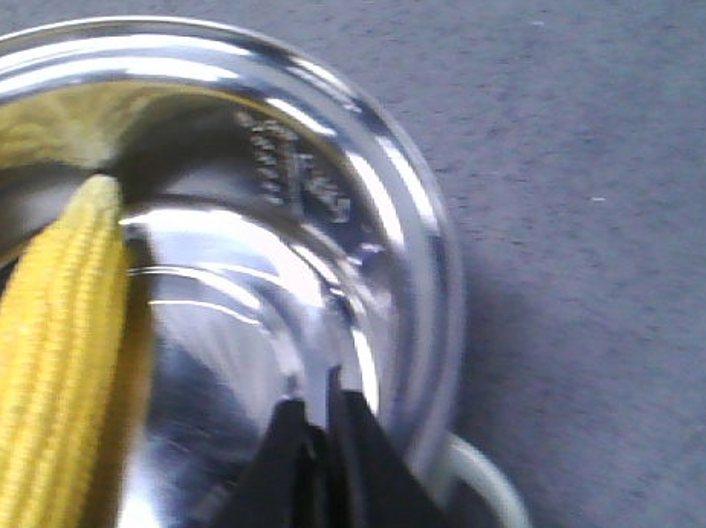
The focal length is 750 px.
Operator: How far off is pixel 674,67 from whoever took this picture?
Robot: 43.3 centimetres
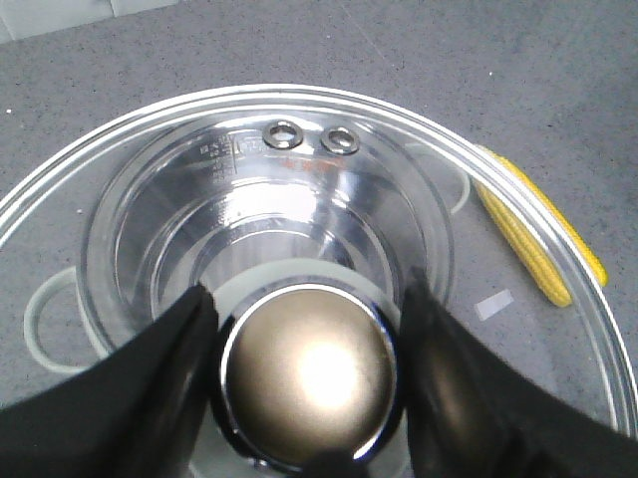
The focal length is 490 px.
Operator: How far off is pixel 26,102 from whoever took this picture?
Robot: 53.3 centimetres
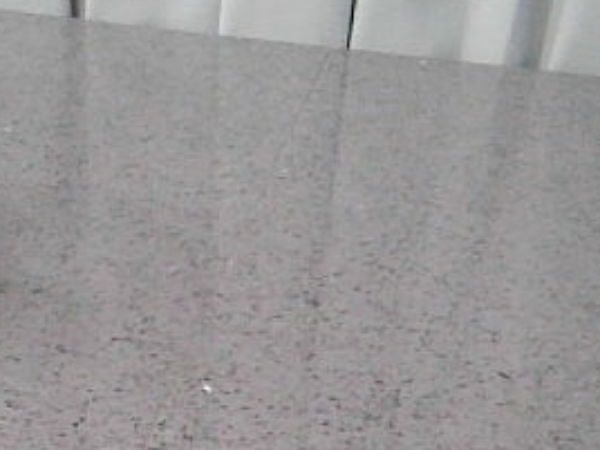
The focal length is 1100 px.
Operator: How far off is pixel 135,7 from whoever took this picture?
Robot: 79.0 centimetres
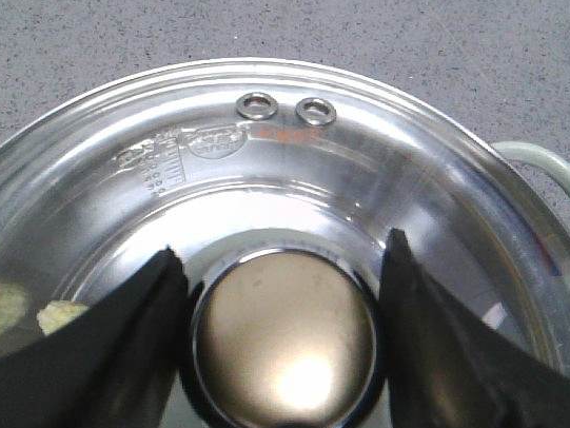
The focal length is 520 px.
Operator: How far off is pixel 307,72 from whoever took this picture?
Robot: 20.7 centimetres
